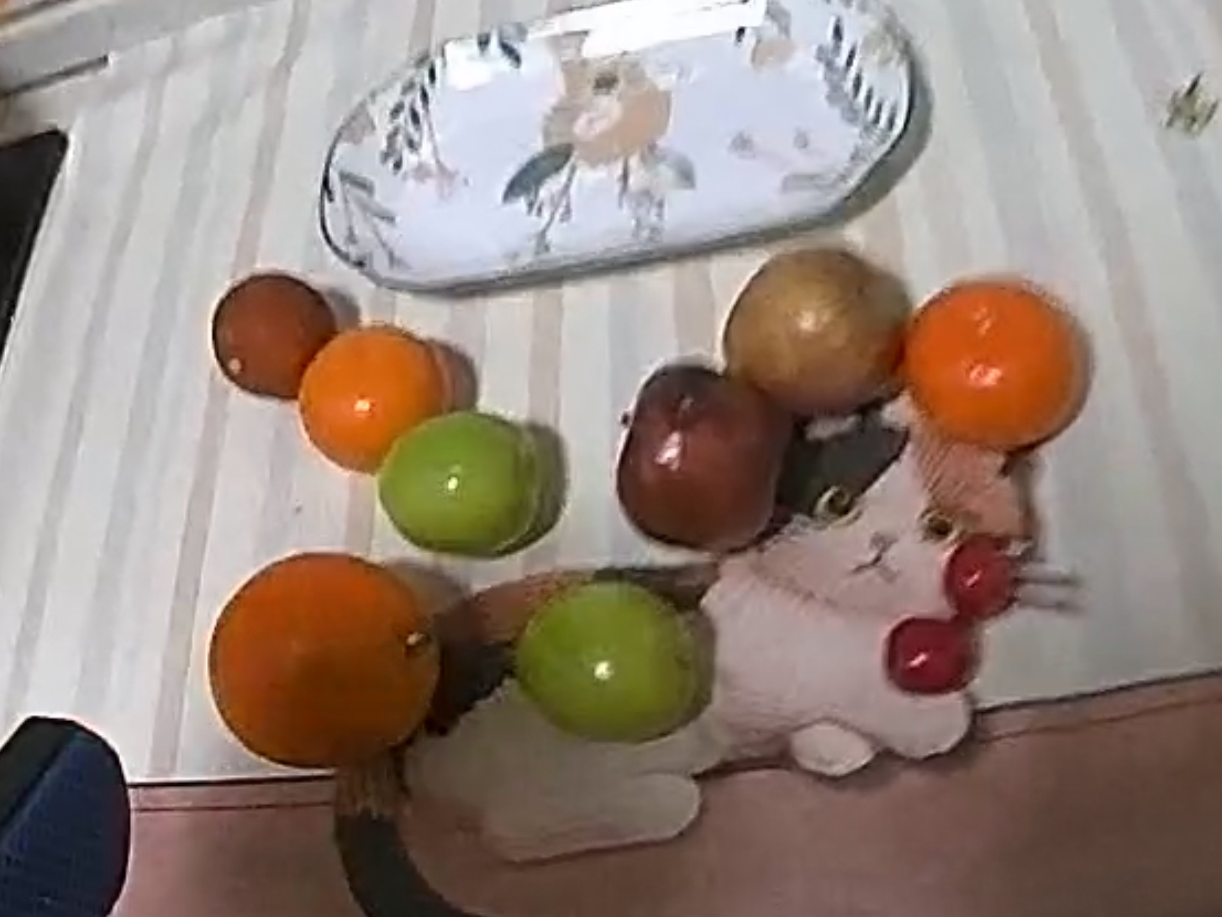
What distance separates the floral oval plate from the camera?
approx. 24.7 inches
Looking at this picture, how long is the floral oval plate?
approx. 11.1 inches
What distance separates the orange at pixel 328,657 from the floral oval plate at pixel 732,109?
approx. 12.4 inches
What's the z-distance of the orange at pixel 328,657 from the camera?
approx. 17.5 inches
